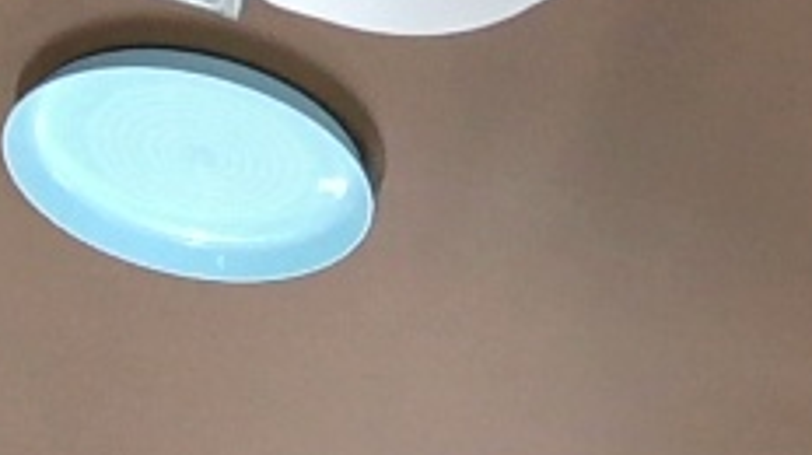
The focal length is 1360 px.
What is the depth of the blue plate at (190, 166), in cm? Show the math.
Real size ≈ 18.6 cm
Opposite edges: (5, 128), (372, 201)
Size in pixels = √((372 - 5)² + (201 - 128)²) = 374 px
Depth = focal length · real size / size in pixels = 1360 · 18.6 / 374 = 67.6 cm
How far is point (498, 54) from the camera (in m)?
0.637
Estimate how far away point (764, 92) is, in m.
0.652
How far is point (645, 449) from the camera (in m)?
0.998
